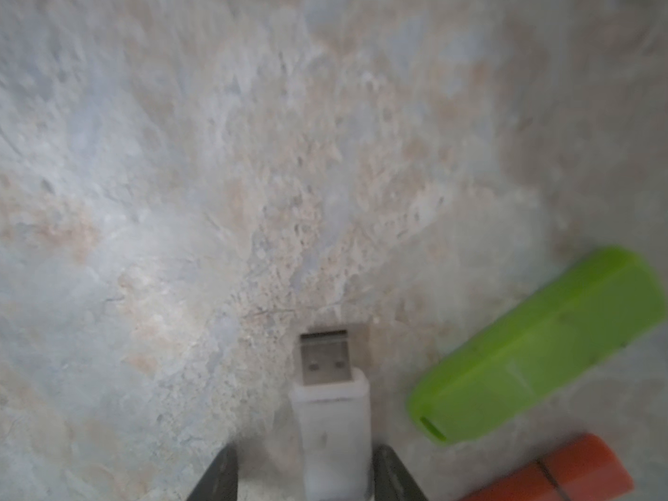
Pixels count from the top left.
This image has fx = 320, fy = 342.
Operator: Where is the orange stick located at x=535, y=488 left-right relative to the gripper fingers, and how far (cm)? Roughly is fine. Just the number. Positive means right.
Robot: 7
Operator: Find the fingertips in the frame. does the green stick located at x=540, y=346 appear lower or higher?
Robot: higher
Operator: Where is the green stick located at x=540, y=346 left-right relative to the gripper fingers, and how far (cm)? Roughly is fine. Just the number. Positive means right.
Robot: 5
